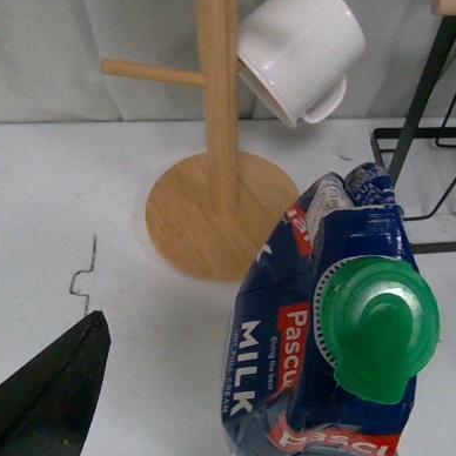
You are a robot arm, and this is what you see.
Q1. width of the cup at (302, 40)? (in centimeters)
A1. 7.3

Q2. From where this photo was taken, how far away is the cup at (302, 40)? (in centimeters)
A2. 26.5

